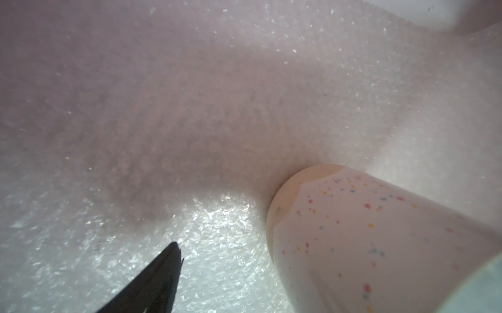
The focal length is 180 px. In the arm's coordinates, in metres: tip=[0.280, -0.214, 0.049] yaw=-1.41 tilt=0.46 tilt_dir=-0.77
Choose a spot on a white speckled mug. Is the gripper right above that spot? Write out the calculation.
White speckled mug: at (344, 254)
Spot straight below the gripper: (232, 217)
Offset right in the image ≈ 0.030 m
Offset up in the image ≈ 0.014 m (measured parallel to the ground, though from here the point appears below the landing spot)
Image right, in the arm's axes = (cos(yaw), sin(yaw)) = (cos(-1.41), sin(-1.41)) = (0.160, -0.987)
Image up, in the arm's axes = (-sin(yaw), cos(yaw)) = (0.987, 0.160)
Move = offset right · image right + offset up · image up = 0.030 · (0.160, -0.987) + 0.014 · (0.987, 0.160) = (0.019, -0.027) m
Goal = tip + move = (0.280, -0.214) + (0.019, -0.027) = (0.299, -0.241) m
Length of the move = √(0.019² + (-0.027)²) = 0.033 m
Lined up (within 0.02 m)? 0.033 ≥ 0.02, so no
